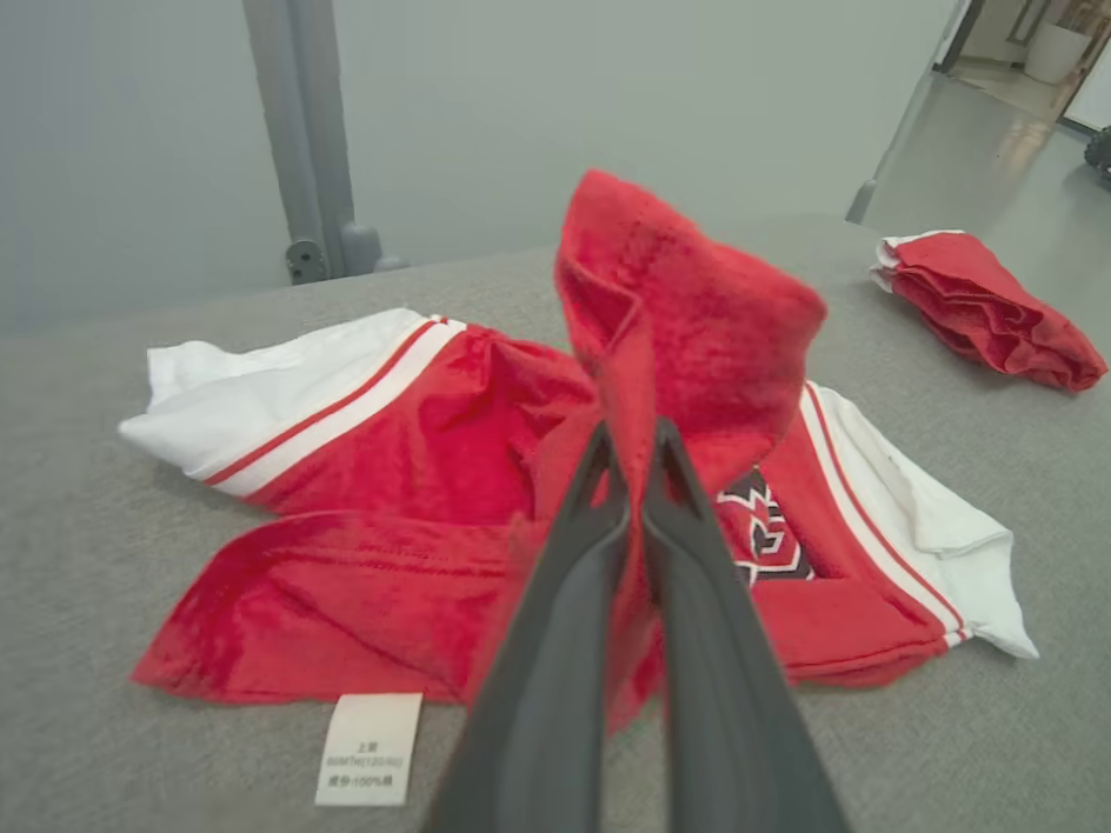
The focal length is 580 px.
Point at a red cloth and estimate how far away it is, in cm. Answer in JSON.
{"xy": [991, 321], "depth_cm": 38.0}
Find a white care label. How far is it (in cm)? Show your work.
Position in the image: (374, 721)
Edge pixels: (326, 742), (411, 756)
Size in the image = √((411 - 326)² + (756 - 742)²) = 86 px
Actual size ≈ 2.4 cm
Distance = focal length · actual size / size in the image = 580 · 2.4 / 86 = 16.2 cm
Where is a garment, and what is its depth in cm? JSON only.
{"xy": [396, 427], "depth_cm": 21.8}
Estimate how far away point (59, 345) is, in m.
0.232
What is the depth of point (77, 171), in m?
0.452
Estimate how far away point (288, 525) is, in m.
0.184
